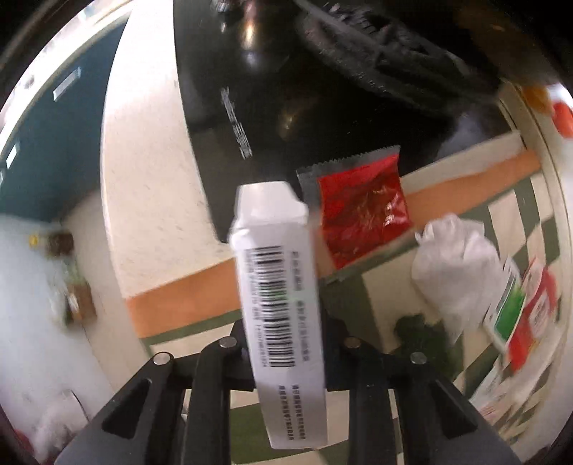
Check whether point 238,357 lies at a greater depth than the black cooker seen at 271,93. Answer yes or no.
No
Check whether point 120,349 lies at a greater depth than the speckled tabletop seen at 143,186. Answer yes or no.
Yes
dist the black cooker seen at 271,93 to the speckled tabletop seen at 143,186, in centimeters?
~11.8 centimeters
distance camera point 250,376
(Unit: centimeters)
~6.6 centimeters
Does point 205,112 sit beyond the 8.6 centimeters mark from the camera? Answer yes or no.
Yes
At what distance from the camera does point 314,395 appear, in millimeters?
~60 millimeters
